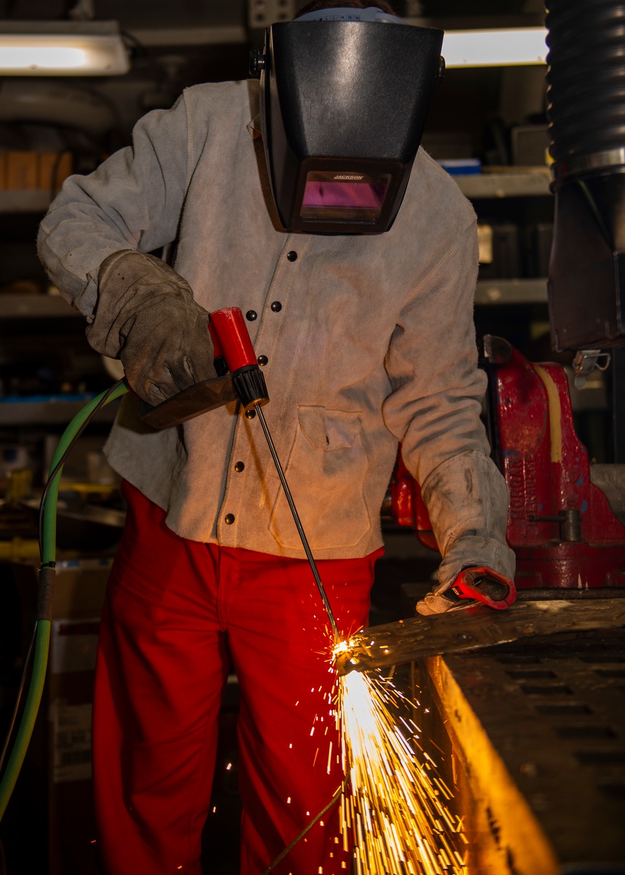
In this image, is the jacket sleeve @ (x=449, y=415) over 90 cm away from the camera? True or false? True.
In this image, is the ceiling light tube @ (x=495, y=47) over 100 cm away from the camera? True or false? True.
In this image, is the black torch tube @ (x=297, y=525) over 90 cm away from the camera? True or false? True.
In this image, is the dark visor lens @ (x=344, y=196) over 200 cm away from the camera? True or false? False.
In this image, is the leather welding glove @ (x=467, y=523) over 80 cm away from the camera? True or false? True.
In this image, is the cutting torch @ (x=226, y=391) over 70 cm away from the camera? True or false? True.
